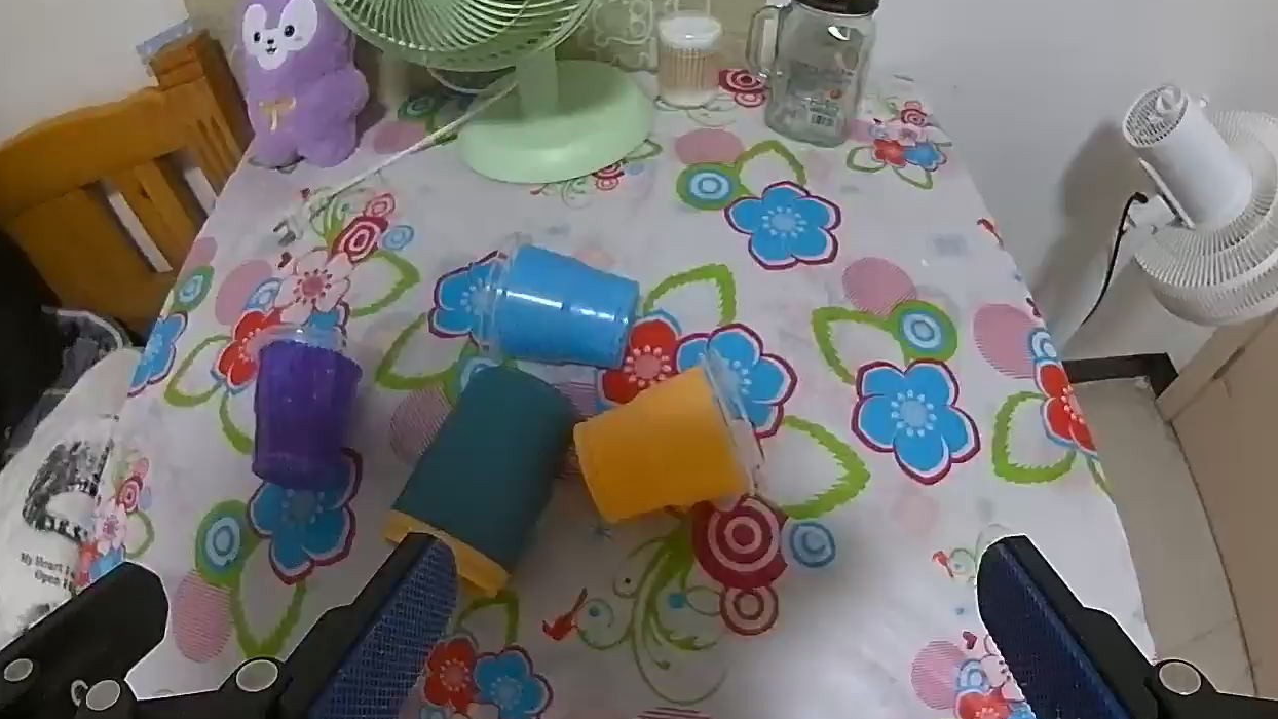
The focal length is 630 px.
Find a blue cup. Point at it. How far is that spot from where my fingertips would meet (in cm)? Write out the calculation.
Where the fingertips would meet: at (719, 534), depth ≈ 12.9 cm
Blue cup: at (561, 306), depth ≈ 33.6 cm
Ahead = object depth - fingertip depth = 33.6 - 12.9 = 20.7 cm
Right of the fingertips ≈ -8.4 cm
Down from the fingertips ≈ -6.6 cm
Straight-line distance = √(ahead² + right² + down²) = √(20.7² + (-8.4)² + (-6.6)²) = 23.3 cm
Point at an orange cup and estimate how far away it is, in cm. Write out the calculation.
Pixel: (664, 445)
Opposite edges: (642, 389), (689, 509)
Size in the image = √((689 - 642)² + (509 - 389)²) = 129 px
Actual size ≈ 6.2 cm
Depth = focal length × actual size / size in the image = 630 × 6.2 / 129 = 30.3 cm
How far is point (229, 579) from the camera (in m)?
0.281
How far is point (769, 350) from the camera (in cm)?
39.0
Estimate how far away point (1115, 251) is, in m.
0.639
